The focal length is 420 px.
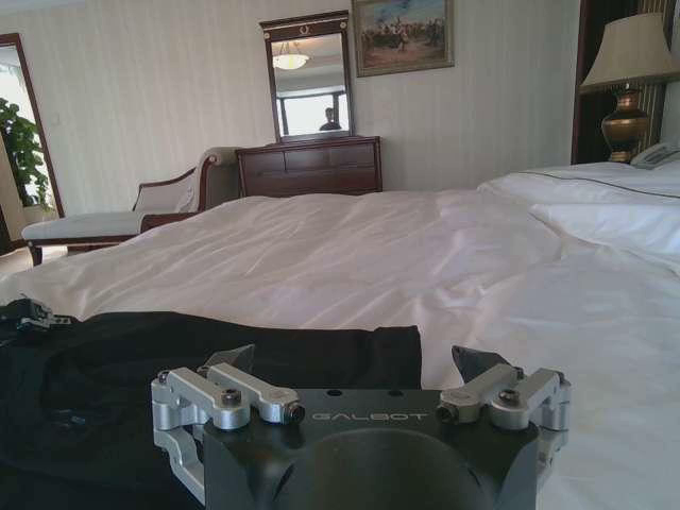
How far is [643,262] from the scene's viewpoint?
0.63 metres

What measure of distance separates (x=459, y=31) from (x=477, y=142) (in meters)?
0.90

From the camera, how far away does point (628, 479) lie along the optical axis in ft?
0.89

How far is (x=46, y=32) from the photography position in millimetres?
3786

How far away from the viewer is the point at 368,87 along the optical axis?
11.599 feet

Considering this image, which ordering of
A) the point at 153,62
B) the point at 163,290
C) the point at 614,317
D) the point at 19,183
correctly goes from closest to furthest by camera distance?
the point at 614,317 → the point at 163,290 → the point at 153,62 → the point at 19,183

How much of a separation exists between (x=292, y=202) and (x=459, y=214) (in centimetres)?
73.2

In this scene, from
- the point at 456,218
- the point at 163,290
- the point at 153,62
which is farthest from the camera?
the point at 153,62

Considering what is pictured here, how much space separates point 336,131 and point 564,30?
1955mm

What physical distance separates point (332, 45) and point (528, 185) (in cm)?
272.4

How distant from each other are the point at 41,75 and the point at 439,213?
442.4cm

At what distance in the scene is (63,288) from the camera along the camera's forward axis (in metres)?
0.72

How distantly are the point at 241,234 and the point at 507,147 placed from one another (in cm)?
308.5

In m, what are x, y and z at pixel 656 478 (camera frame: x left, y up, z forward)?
(-0.208, -0.143, 0.268)

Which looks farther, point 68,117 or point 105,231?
point 68,117

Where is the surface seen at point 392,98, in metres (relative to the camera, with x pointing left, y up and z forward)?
(-0.490, 1.370, 3.532)

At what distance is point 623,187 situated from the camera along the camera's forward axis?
0.85 m

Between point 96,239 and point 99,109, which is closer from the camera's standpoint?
point 96,239

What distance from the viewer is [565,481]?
0.27m

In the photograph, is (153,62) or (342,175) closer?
(342,175)

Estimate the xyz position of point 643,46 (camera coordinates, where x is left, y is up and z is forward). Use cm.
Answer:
(-148.4, 102.6, 198.4)

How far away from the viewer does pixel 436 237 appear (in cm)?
88.1

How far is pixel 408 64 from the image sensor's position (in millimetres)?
3435
